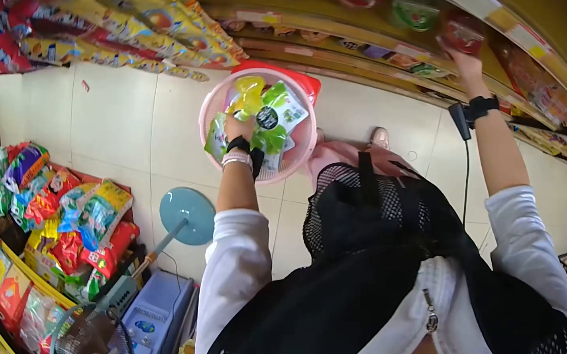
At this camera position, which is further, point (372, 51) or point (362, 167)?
point (372, 51)

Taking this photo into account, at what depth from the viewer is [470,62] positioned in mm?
307

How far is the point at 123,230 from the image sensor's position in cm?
127.4

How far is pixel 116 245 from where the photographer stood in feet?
3.882

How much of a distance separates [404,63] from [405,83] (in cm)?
41.6

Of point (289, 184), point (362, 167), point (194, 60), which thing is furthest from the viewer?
point (289, 184)

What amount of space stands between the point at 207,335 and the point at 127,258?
1452 mm

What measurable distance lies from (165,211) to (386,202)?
1.355 metres

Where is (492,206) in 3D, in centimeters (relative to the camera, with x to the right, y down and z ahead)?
(29.4, 4.7, 25.2)

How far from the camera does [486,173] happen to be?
11.39 inches

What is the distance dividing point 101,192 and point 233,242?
4.286ft

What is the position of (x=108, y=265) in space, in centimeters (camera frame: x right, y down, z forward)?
(-100.0, 51.6, 106.9)

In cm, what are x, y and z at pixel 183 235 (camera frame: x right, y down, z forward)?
(-56.1, 33.1, 126.6)

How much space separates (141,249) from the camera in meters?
1.388

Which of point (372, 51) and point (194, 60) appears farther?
point (372, 51)

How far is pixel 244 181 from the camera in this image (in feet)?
1.346

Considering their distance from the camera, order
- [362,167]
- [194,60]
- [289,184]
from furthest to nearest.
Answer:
[289,184]
[362,167]
[194,60]

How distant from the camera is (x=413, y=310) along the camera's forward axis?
0.150 metres

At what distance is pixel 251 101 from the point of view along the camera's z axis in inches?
24.94

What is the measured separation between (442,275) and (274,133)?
563 mm

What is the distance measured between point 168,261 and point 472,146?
5.630 ft

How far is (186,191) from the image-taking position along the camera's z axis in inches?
56.35

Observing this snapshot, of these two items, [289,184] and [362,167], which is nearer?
[362,167]
